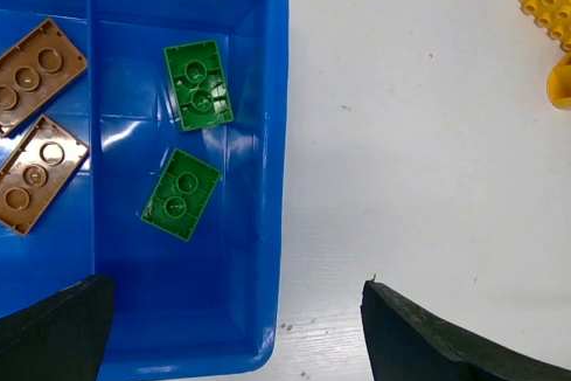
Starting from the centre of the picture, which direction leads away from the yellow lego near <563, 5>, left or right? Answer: left
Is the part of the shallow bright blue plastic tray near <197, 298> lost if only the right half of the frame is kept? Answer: yes
